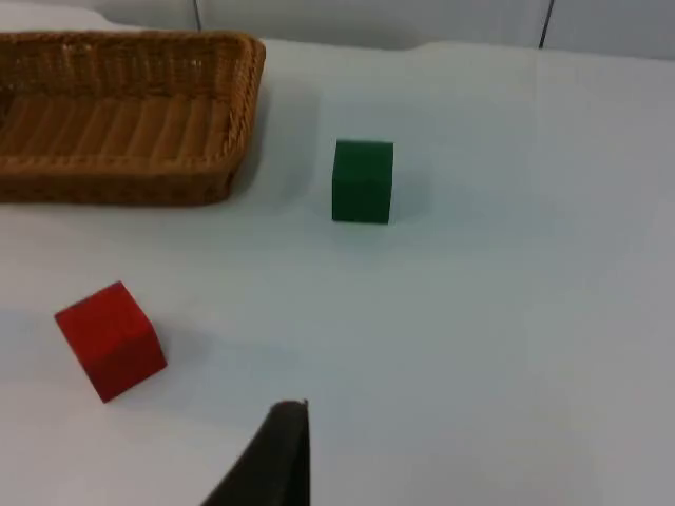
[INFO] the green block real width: 5 centimetres
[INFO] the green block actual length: 7 centimetres
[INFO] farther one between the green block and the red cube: the green block
